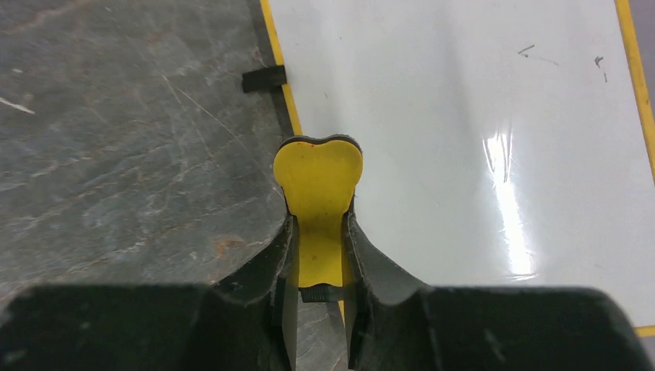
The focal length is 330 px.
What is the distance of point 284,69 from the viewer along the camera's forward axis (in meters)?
0.227

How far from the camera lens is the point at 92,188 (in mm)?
197

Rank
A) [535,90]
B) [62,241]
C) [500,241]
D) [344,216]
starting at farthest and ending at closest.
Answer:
[500,241], [535,90], [62,241], [344,216]

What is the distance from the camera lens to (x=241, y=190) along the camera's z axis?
24.0cm

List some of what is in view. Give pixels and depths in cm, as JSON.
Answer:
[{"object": "yellow eraser", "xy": [317, 170], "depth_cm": 13.5}]

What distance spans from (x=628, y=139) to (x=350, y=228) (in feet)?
0.675

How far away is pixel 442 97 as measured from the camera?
0.216m

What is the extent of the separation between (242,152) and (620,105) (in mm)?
248

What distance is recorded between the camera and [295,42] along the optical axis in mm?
220

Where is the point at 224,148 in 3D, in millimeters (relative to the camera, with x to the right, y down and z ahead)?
(-72, -27, 237)

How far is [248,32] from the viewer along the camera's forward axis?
253mm

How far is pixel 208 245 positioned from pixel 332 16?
17.1cm

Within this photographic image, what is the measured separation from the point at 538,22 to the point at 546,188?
0.105m

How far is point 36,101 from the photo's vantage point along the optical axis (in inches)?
7.41

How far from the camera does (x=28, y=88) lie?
18.7 cm

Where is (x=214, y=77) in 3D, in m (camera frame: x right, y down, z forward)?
(-0.080, -0.078, 0.237)

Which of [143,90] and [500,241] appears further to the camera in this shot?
[500,241]

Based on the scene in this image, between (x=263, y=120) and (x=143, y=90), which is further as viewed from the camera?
(x=263, y=120)
